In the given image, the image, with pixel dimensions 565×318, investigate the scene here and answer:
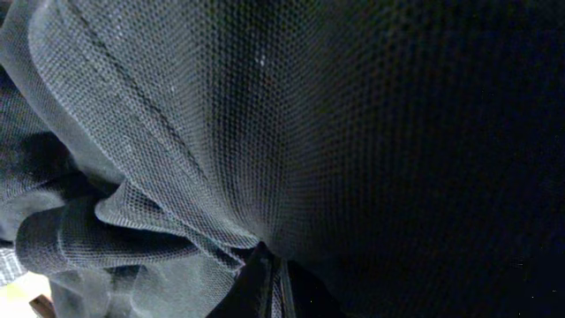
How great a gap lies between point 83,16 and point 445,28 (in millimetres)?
93

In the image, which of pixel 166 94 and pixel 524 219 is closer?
pixel 524 219

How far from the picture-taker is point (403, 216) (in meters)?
0.069

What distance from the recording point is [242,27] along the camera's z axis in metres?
0.069

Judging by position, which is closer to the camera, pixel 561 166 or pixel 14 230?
pixel 561 166

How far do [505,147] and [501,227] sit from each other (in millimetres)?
19

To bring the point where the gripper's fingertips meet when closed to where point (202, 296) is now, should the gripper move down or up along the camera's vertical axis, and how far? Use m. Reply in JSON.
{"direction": "down", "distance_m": 0.029}

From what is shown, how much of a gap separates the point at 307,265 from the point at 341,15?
2.64 inches

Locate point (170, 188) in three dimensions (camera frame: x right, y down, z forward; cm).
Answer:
(-3.8, 1.1, 10.0)

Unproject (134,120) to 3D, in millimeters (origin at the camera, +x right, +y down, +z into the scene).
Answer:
(-46, -12, 91)

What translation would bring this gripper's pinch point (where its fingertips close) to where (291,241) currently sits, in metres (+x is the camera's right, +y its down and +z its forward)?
(0.004, -0.010, -0.010)

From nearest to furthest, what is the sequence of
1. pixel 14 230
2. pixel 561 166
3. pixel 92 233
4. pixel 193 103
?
pixel 561 166
pixel 193 103
pixel 92 233
pixel 14 230

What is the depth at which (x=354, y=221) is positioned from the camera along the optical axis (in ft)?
0.242

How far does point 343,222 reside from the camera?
0.245ft

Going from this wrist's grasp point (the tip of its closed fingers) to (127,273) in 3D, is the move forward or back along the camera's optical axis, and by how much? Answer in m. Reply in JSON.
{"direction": "forward", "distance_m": 0.059}

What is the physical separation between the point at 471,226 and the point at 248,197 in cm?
5.9

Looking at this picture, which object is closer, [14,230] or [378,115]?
[378,115]

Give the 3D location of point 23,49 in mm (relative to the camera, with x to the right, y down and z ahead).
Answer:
(-99, -42, 110)

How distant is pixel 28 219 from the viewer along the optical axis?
139mm

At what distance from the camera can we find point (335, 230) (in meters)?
0.076

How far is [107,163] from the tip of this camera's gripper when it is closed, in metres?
0.087

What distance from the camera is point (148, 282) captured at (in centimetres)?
14.9

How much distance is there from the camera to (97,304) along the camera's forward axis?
17.9 centimetres

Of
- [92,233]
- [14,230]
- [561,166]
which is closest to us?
[561,166]

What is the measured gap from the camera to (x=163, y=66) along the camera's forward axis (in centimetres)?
8.0

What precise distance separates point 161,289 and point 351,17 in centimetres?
15.0

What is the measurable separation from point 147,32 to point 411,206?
0.267ft
